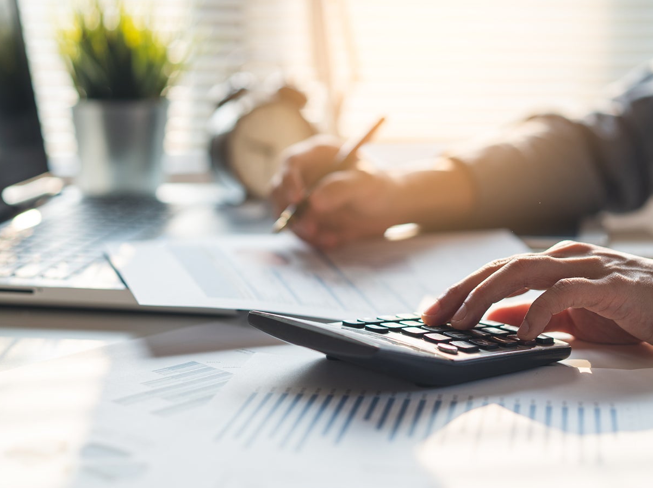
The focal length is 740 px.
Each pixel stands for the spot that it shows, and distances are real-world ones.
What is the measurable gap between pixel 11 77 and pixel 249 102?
0.34 meters

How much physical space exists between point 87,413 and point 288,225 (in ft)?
1.41

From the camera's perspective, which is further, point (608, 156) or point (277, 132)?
point (277, 132)

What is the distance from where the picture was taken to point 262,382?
43 centimetres

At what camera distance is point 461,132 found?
166 cm

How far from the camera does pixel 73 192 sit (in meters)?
1.17

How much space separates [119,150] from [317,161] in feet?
1.22

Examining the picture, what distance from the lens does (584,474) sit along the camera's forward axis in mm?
314

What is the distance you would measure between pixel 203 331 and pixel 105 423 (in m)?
0.18

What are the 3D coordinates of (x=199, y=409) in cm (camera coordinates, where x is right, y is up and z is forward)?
(-7, -9, 39)

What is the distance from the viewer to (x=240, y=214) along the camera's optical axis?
42.6 inches

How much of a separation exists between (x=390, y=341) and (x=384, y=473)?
0.41ft

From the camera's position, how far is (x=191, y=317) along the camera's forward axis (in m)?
0.60

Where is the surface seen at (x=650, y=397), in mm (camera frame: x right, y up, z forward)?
(177, -84, 403)

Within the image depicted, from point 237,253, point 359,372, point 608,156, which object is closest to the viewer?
point 359,372

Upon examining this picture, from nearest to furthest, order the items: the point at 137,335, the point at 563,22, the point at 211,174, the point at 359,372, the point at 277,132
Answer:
the point at 359,372 < the point at 137,335 < the point at 277,132 < the point at 211,174 < the point at 563,22

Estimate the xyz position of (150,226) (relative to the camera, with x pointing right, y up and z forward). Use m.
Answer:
(-0.22, 0.02, 0.92)

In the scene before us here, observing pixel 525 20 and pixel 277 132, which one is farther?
pixel 525 20

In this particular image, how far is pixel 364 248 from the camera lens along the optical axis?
2.64ft

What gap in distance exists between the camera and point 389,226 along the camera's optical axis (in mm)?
877

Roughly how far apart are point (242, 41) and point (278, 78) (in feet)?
1.32

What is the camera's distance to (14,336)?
21.3 inches

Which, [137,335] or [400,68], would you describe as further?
[400,68]
